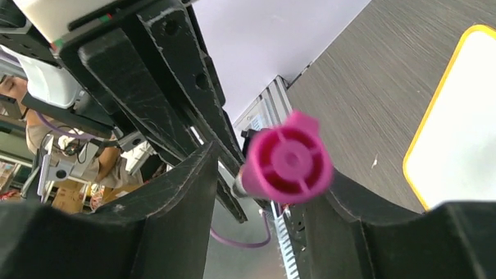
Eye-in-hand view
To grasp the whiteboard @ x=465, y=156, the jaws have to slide right.
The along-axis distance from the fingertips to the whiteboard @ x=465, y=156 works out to 8.9 cm.
